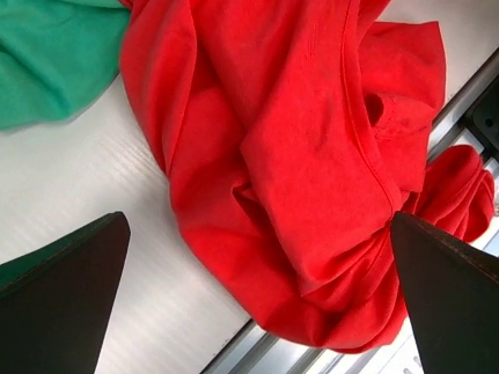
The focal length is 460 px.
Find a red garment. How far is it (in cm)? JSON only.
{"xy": [285, 105], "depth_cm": 23.7}
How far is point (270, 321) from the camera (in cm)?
28.2
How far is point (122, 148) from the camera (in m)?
0.288
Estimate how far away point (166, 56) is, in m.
0.248
